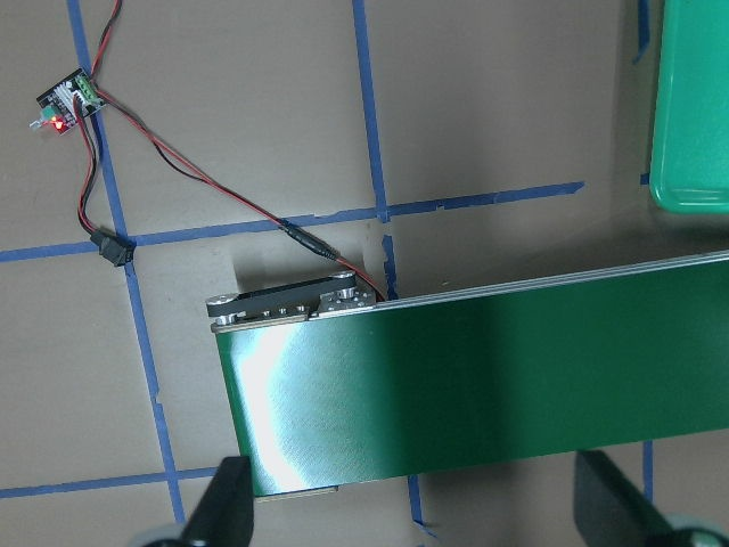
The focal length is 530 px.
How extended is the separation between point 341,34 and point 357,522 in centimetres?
47.2

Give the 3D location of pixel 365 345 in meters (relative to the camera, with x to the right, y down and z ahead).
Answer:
(-0.002, 0.057, 0.430)

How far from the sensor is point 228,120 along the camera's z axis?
18.39 inches

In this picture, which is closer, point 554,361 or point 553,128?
point 554,361

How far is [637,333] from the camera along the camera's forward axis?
1.414 ft

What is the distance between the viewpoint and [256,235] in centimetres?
48.7

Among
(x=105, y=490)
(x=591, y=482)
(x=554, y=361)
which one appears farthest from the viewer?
(x=105, y=490)

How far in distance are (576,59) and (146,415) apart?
20.51 inches

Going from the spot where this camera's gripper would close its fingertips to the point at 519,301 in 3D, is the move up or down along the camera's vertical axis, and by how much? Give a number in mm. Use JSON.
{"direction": "up", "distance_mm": 37}

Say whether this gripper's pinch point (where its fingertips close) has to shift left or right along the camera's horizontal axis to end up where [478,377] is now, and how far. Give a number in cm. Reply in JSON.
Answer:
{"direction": "right", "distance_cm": 7.9}

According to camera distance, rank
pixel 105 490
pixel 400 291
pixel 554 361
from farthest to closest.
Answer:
pixel 105 490
pixel 400 291
pixel 554 361

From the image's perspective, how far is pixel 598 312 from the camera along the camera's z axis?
0.427 m

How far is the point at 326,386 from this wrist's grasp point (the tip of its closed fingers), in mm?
281

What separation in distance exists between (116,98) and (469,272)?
35.3cm

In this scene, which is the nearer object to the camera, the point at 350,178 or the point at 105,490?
the point at 350,178

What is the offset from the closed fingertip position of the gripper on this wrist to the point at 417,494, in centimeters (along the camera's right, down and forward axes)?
(3.9, 16.6, 38.1)

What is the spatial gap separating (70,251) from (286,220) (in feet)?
0.662

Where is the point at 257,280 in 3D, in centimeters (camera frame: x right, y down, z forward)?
(-10.3, 0.5, 49.5)

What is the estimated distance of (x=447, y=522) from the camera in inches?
21.58

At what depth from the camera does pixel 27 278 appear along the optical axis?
49.1cm

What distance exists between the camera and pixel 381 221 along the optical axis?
48.6cm

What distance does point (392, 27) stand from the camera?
1.493 ft

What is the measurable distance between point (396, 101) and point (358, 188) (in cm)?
8.3

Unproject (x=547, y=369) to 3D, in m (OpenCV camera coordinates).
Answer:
(0.148, 0.078, 0.435)

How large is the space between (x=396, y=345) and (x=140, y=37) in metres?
0.342

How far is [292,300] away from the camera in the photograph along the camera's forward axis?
44.3 cm
